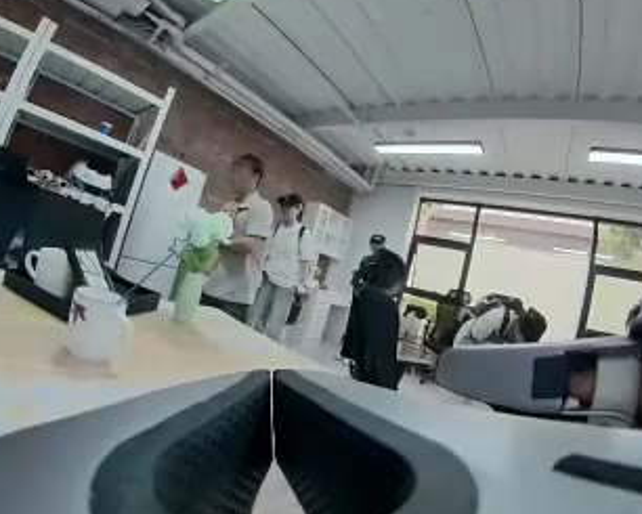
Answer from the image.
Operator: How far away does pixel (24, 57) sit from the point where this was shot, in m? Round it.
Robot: Around 1.12m
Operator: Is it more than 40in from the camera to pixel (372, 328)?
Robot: Yes
